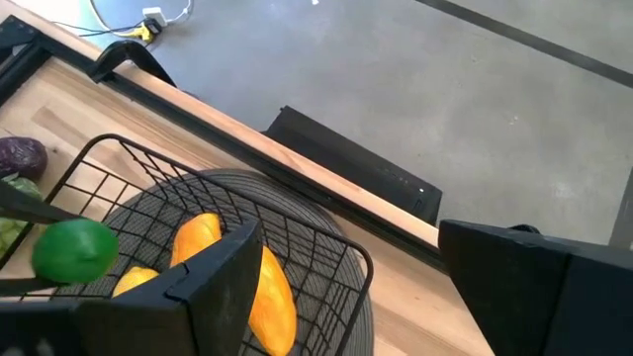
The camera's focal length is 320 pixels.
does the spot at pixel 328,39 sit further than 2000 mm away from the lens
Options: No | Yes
No
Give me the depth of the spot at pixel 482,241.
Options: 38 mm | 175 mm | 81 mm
81 mm
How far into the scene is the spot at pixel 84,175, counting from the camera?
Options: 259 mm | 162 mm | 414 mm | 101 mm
414 mm
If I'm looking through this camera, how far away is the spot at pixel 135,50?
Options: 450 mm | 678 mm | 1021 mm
450 mm
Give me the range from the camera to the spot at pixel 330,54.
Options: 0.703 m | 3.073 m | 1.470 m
1.470 m
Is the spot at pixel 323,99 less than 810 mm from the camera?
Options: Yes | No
No
